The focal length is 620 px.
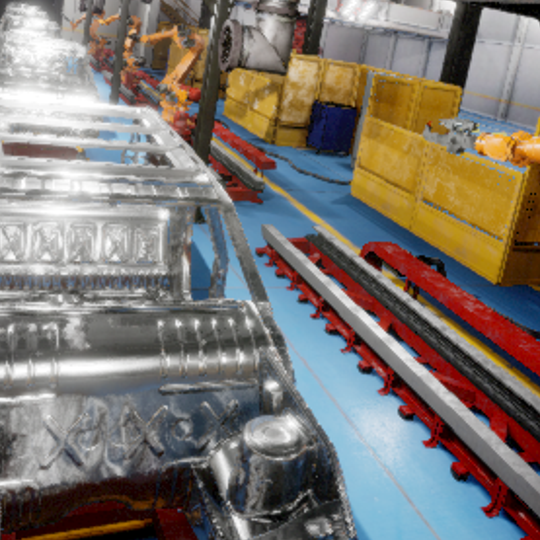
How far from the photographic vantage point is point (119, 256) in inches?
206

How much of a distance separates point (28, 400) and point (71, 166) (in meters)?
1.28

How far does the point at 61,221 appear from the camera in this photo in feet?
16.6

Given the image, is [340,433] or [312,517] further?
[340,433]

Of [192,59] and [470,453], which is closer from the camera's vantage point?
[470,453]

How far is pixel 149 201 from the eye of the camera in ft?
10.9

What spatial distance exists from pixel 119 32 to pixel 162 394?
13.6 m

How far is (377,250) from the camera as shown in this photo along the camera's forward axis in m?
7.02

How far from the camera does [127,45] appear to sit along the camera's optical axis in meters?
18.7

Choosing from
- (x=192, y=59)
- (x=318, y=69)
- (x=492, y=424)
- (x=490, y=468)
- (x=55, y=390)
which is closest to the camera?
(x=55, y=390)

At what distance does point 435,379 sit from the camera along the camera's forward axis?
4.93 metres

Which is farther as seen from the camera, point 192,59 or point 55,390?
point 192,59

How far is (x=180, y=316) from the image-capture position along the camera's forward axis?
123 inches

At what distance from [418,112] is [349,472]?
28.0 feet

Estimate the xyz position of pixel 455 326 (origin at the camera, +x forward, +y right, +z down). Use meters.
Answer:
(6.84, 1.97, 0.54)

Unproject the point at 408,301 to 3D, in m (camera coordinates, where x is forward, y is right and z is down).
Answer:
(6.25, 1.35, 0.25)

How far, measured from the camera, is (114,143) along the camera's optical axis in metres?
4.08

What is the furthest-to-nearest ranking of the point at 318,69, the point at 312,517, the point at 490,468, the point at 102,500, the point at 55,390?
the point at 318,69
the point at 490,468
the point at 102,500
the point at 55,390
the point at 312,517

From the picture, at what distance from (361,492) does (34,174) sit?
9.21ft

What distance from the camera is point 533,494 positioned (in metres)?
3.96

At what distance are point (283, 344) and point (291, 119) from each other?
12.4m

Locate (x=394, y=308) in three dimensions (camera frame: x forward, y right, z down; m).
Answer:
(6.22, 1.21, 0.33)

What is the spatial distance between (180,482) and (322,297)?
3473mm
